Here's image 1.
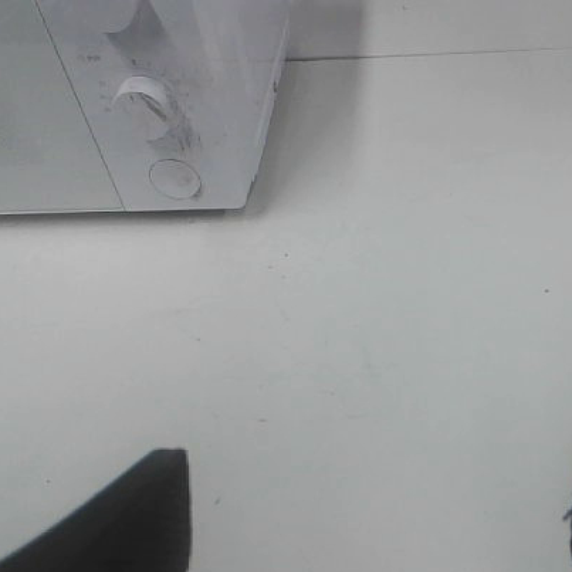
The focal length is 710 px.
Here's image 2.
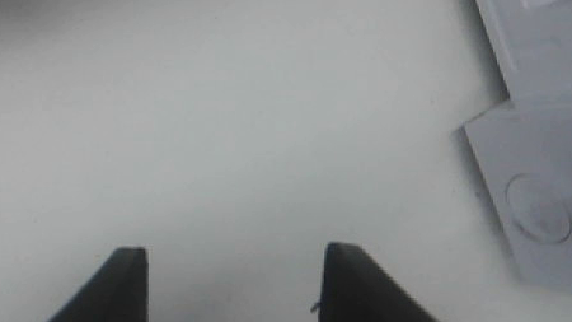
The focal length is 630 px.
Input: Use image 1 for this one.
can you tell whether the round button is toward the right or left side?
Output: left
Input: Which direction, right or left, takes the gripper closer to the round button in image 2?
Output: right
